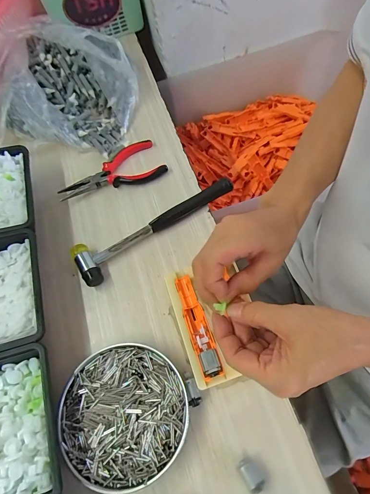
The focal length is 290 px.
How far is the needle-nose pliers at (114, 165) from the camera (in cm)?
44.6
